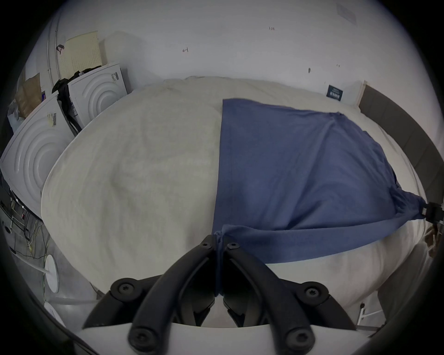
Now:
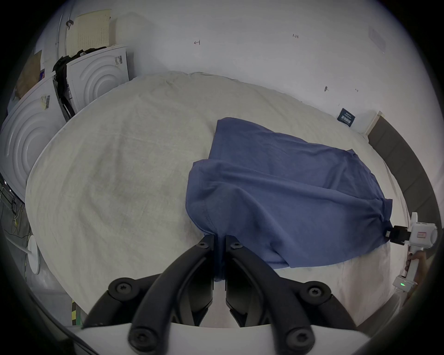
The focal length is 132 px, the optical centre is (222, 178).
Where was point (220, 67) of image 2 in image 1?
[210, 68]
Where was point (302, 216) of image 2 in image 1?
[304, 153]
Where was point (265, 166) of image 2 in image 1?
[266, 126]
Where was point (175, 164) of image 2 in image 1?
[195, 133]
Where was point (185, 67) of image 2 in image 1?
[178, 74]
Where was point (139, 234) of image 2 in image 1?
[173, 181]
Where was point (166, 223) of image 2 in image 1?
[196, 169]
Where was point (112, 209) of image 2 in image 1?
[145, 171]
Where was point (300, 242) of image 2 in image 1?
[308, 169]
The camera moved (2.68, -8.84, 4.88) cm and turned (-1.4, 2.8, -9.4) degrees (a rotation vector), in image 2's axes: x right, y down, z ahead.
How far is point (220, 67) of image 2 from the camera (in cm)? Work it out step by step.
In image 1: (210, 68)
Lens distortion: too large to triangulate
Depth by eye: about 72.3 cm
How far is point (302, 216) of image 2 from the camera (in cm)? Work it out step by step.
In image 1: (304, 153)
Lens distortion: too large to triangulate
Depth by eye: about 18.0 cm
